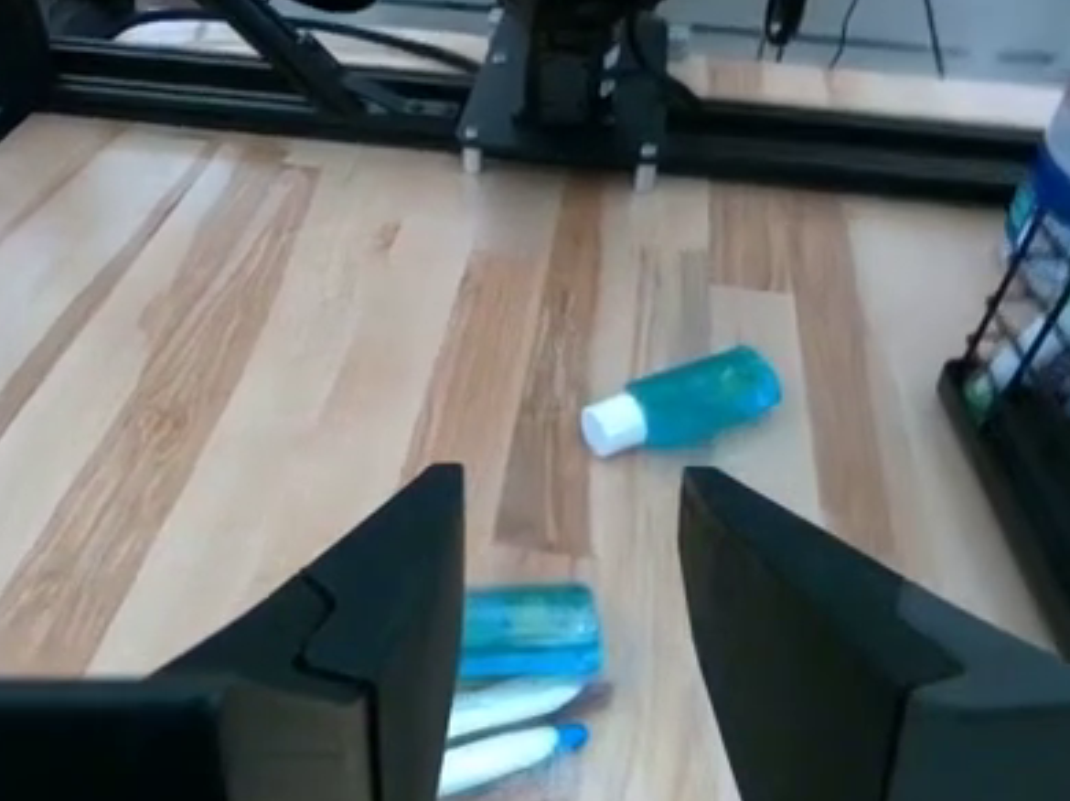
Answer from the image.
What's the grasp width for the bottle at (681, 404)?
3.2 cm

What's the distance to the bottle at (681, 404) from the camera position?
38.7 cm

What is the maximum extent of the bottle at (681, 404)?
9.3 cm

